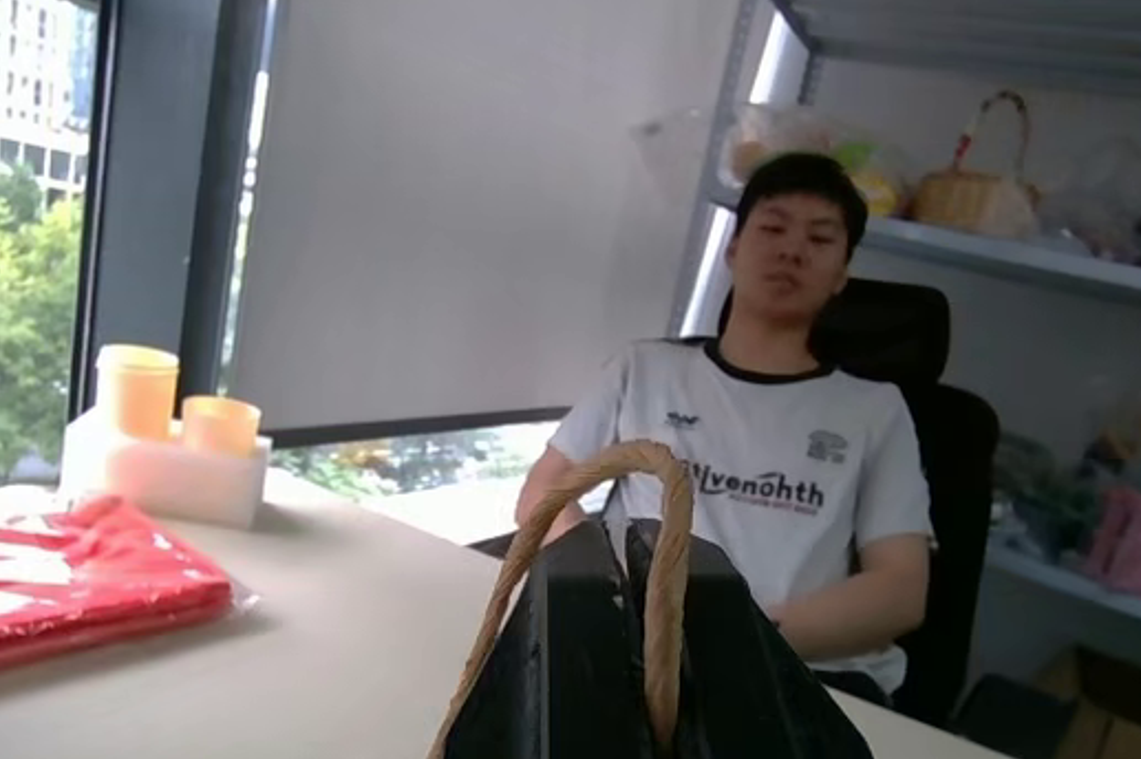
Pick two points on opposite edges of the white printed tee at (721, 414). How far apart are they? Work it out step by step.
Actual span ≈ 40.4 cm
Edge pixels: (633, 347), (880, 537)
Span in the image = √((880 - 633)² + (537 - 347)²) = 312 px
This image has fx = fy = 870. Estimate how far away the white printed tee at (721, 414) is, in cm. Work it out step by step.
Depth = focal length · actual span / span in the image = 870 · 40.4 / 312 = 112.7 cm
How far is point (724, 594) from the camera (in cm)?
7.4
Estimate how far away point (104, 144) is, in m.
1.001
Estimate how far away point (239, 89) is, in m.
0.946
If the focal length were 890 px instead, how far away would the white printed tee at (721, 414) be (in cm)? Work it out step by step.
Depth = focal length · actual span / span in the image = 890 · 40.4 / 312 = 115.2 cm
